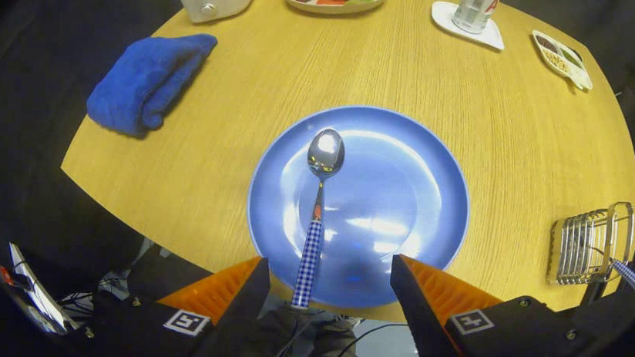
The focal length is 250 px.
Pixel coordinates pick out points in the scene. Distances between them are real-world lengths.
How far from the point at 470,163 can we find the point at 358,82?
0.174 meters

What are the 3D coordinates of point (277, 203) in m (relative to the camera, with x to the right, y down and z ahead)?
(-0.037, 0.026, 0.226)

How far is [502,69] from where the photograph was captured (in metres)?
0.276

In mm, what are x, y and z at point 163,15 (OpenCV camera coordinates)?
(-450, -496, 432)

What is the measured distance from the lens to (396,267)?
0.146 m

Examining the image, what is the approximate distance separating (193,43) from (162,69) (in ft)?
0.221

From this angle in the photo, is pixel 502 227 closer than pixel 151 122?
Yes

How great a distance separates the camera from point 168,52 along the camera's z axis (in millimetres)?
227

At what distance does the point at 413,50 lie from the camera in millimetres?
298

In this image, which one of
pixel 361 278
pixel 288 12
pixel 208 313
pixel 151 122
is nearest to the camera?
pixel 208 313

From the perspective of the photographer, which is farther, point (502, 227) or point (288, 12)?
point (288, 12)

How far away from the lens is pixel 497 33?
0.954 feet

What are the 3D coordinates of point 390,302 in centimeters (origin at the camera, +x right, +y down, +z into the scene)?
(5.8, 12.3, 17.9)

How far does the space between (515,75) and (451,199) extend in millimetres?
297

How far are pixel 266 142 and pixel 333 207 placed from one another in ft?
0.357

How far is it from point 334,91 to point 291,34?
155 millimetres

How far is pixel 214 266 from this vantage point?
227 mm

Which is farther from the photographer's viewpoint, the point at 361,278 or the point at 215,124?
the point at 215,124

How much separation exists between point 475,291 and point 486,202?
0.171 meters

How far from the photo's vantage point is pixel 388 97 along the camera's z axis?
0.272 m

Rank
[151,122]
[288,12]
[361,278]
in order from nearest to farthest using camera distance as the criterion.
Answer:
[361,278] < [151,122] < [288,12]

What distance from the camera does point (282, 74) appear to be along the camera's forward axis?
0.970ft

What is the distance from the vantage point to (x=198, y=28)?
0.356 m
